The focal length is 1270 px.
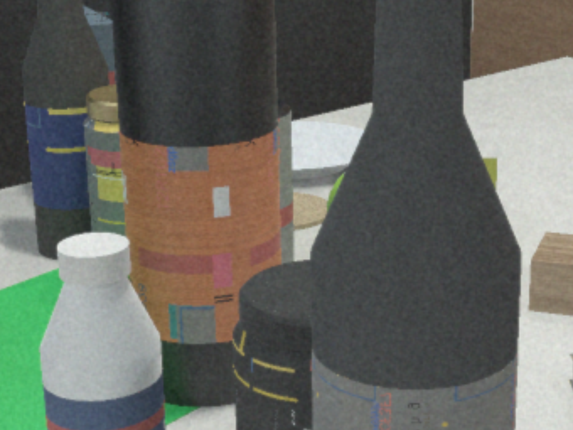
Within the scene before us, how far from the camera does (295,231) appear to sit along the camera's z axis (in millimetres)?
1016

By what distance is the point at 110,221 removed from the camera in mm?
915

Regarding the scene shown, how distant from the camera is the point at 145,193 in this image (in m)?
0.710

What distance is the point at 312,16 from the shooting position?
154.7 cm

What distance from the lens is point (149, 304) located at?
2.409ft

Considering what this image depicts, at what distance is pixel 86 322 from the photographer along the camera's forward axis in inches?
21.98
